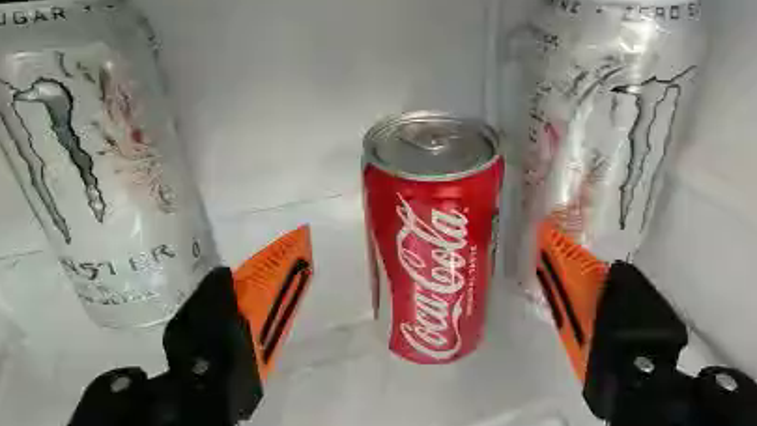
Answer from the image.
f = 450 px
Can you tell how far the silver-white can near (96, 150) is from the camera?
17.2 cm

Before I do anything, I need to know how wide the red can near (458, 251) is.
5.0 cm

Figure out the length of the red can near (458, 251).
11.0 cm

